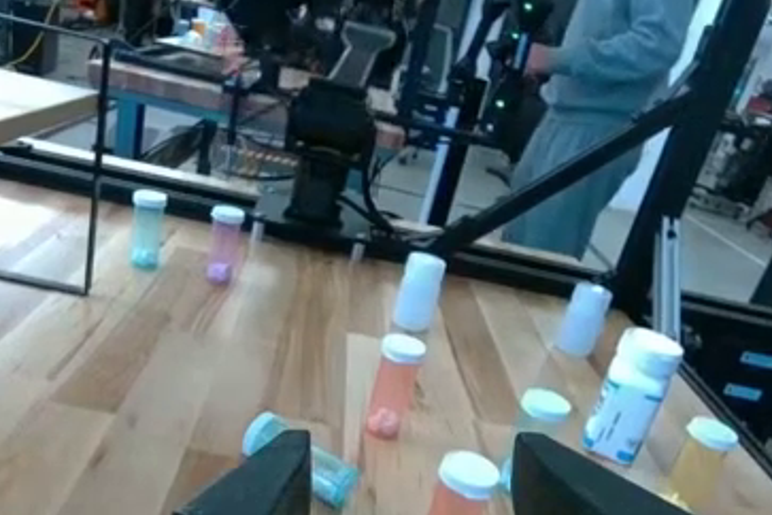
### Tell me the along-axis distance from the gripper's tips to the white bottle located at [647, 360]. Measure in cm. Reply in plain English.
About 32.1 cm along the axis.

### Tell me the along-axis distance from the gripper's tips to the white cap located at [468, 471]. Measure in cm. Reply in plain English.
About 17.4 cm along the axis.

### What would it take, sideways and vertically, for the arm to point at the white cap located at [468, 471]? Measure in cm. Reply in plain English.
Shift it 3.7 cm to the right and 10.2 cm down.

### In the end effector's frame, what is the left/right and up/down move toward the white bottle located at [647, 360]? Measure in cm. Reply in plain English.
Aligning the claw with the white bottle located at [647, 360] in the gripper's own frame takes 17.4 cm to the right and 10.6 cm down.

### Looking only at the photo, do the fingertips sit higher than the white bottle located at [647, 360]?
No.

